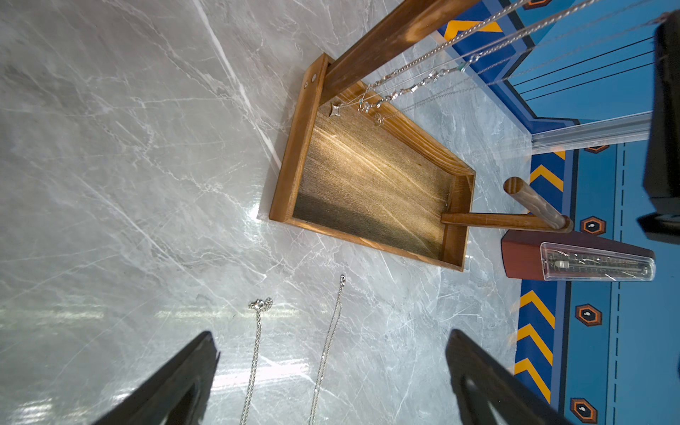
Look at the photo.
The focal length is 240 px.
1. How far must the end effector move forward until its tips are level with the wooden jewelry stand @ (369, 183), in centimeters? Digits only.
21.4
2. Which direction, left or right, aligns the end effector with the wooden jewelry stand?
right
